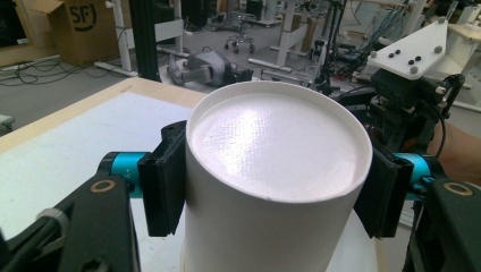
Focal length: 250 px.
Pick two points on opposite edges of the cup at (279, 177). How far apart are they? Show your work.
Real span: about 5.4 cm
Endpoints: (187, 175), (364, 180)
Span in pixels = sqrt((364 - 187)^2 + (180 - 175)^2) = 177 px
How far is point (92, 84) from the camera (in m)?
1.925
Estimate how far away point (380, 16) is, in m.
2.516
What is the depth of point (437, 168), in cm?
7.9
